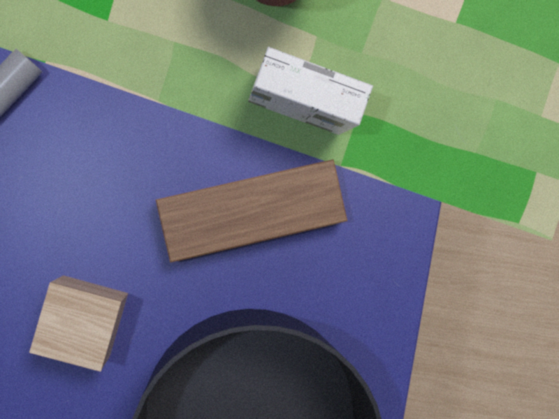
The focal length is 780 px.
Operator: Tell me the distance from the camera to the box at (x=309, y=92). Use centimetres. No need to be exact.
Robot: 52 cm
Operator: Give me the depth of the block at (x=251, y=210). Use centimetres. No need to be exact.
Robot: 58 cm
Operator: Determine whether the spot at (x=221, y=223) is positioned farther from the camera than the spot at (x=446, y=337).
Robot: No
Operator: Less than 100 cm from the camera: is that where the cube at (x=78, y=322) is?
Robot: Yes
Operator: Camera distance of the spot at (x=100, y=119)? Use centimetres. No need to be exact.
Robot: 59 cm
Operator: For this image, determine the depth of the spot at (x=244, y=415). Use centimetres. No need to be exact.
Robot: 60 cm
